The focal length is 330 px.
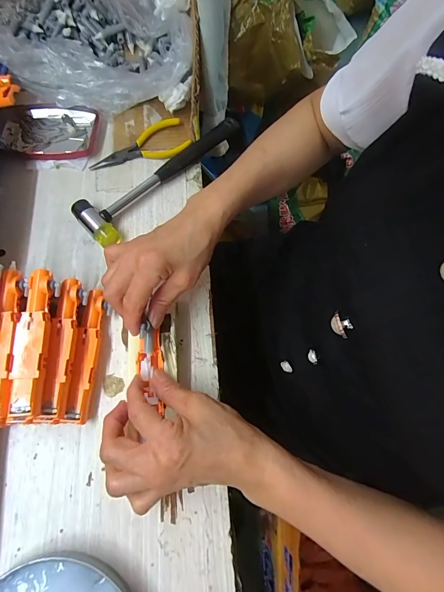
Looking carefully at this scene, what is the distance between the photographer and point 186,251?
0.858 feet

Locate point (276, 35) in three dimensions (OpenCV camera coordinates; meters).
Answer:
(0.121, -0.593, 0.675)

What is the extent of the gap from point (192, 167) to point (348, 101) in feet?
0.610

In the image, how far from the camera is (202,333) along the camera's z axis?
335mm

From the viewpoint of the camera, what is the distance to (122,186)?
14.61 inches

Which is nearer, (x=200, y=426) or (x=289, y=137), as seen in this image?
(x=200, y=426)

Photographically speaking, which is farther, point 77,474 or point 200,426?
point 77,474

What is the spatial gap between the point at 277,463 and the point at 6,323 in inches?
9.44

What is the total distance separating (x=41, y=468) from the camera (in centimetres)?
29.3

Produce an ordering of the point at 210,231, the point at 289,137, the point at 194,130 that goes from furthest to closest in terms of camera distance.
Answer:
1. the point at 194,130
2. the point at 289,137
3. the point at 210,231

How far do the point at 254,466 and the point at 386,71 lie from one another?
291 millimetres

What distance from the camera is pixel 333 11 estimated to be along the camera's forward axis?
735 millimetres

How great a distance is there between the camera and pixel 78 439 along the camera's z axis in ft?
0.992

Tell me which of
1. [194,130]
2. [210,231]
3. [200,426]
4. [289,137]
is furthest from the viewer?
[194,130]

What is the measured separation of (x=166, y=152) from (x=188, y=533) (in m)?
0.385

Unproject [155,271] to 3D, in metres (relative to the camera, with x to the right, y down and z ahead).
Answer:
(-0.053, -0.021, 0.251)

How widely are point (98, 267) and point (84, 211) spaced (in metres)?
0.063

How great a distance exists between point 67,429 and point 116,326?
9.9 cm

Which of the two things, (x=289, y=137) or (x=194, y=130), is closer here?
(x=289, y=137)

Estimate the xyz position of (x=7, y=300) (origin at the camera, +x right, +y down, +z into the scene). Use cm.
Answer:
(-19.0, 0.2, 27.6)

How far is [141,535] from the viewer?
0.289 metres

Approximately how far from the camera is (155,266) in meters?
0.250

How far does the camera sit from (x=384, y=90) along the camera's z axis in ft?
0.744
